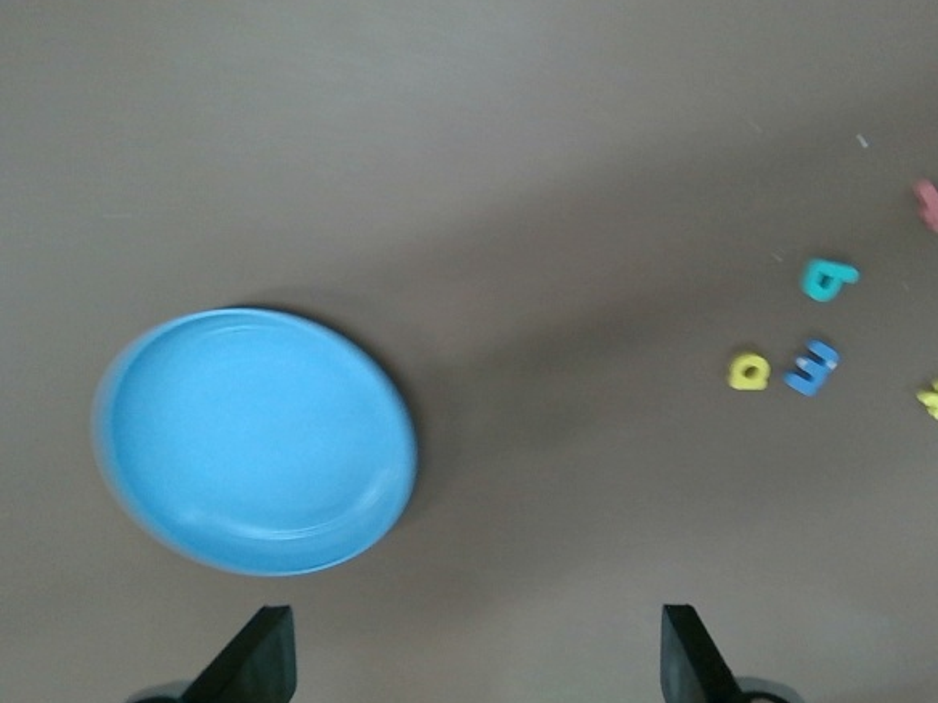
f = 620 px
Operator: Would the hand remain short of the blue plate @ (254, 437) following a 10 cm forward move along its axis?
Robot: yes
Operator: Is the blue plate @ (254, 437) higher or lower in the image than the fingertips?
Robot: higher
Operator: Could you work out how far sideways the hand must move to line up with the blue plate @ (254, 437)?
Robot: left: 17.1 cm
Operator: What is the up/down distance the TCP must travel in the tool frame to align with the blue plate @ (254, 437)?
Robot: up: 0.3 cm
